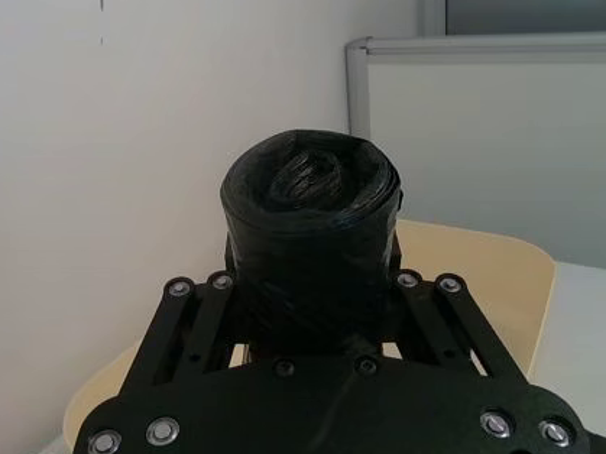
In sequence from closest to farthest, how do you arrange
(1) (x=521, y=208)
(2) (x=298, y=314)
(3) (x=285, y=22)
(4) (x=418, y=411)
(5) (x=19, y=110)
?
1. (4) (x=418, y=411)
2. (2) (x=298, y=314)
3. (5) (x=19, y=110)
4. (3) (x=285, y=22)
5. (1) (x=521, y=208)

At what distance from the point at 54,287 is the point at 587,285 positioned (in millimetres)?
526

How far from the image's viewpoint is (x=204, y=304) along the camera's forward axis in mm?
151

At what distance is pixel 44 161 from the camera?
0.38m

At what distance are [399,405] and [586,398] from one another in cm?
41.1

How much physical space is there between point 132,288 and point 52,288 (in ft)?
0.26

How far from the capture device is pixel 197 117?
50.2 centimetres

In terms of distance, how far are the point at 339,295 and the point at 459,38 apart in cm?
59.1

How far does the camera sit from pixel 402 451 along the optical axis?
0.342 feet

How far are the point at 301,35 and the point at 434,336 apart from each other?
523 millimetres

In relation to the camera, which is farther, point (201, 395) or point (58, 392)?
point (58, 392)

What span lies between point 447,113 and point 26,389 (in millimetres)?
536

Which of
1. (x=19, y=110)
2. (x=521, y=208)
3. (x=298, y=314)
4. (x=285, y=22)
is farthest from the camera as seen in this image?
(x=521, y=208)

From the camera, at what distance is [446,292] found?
6.07 inches

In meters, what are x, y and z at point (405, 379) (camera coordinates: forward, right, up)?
(0.120, 0.021, -0.031)

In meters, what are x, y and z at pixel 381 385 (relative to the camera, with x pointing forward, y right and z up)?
(0.118, 0.016, -0.032)

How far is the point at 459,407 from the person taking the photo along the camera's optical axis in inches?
4.46

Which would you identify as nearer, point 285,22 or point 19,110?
point 19,110

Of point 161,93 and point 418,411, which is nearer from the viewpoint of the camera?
point 418,411

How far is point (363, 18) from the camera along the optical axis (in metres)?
0.72

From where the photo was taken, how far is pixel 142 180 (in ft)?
1.53

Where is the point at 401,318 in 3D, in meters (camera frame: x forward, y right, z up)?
(0.154, 0.026, -0.024)

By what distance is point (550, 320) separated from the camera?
562mm
